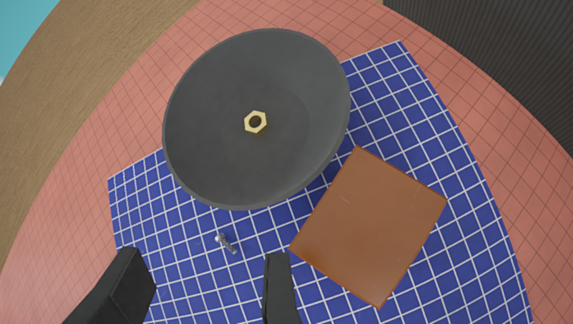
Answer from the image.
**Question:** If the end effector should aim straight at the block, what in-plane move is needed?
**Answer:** right by 7 centimetres, up by 1 centimetre

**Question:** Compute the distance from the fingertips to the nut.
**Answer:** 13 centimetres

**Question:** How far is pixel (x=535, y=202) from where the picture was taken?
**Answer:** 14 centimetres

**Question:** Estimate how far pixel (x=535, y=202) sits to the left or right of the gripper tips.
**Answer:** right by 21 centimetres

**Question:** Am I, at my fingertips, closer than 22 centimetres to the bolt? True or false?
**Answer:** true

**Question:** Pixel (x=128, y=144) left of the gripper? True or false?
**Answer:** true

